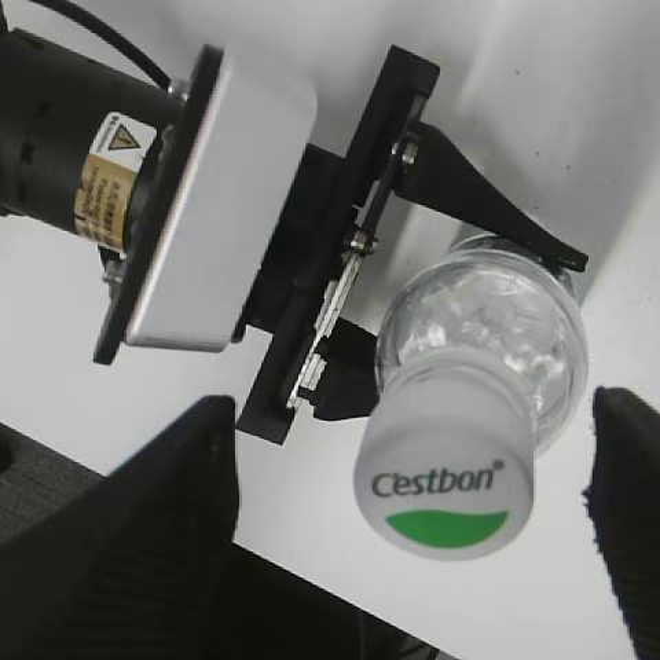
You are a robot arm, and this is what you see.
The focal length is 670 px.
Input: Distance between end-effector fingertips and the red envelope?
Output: no red envelope visible
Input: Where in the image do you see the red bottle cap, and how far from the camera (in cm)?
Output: red bottle cap not visible
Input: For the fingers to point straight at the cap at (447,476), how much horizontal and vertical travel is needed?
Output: 0.5 centimetres right / 0.0 centimetres down
